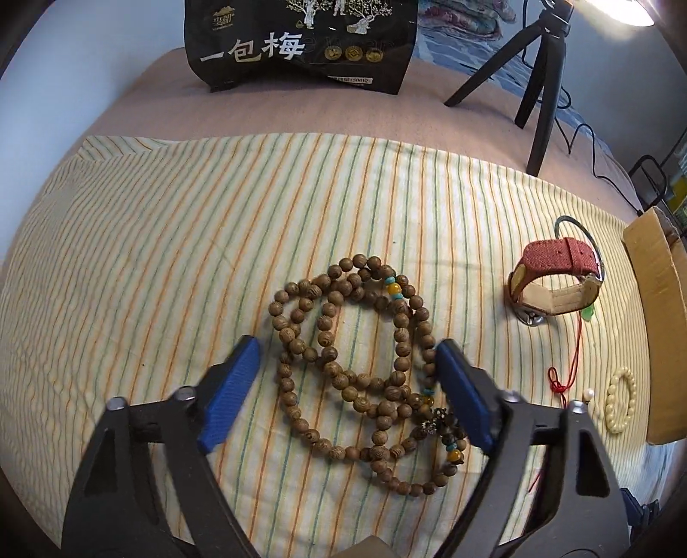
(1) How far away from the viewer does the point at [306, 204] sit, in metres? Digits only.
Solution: 0.148
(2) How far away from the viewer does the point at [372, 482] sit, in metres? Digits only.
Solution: 0.087
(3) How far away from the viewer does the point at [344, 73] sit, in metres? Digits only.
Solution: 0.208
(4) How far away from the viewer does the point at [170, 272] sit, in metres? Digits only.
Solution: 0.121
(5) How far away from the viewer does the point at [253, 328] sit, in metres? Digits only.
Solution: 0.114
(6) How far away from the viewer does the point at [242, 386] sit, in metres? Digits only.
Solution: 0.088
